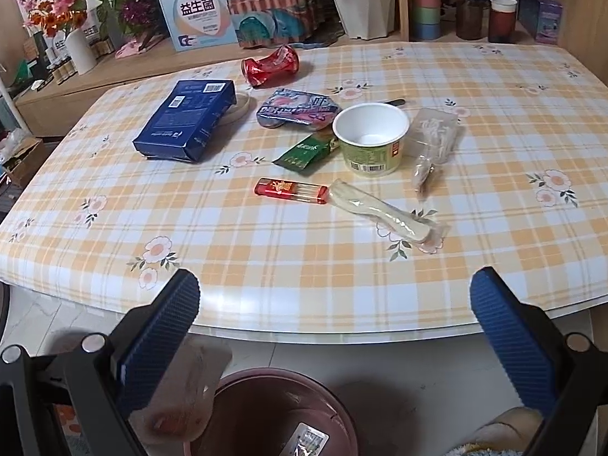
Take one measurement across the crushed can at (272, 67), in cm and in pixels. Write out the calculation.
Real size ≈ 10.0 cm
Endpoints: (245, 78), (298, 57)
Size in pixels = √((298 − 245)² + (78 − 57)²) = 57 px
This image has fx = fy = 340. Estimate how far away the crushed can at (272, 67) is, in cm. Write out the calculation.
Distance = focal length × real size / size in pixels = 340 × 10.0 / 57 = 59.6 cm
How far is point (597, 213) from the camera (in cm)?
30.5
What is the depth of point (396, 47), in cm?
66.2
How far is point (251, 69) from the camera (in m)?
0.557
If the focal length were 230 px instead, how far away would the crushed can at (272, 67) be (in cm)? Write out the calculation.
Distance = focal length × real size / size in pixels = 230 × 10.0 / 57 = 40.4 cm
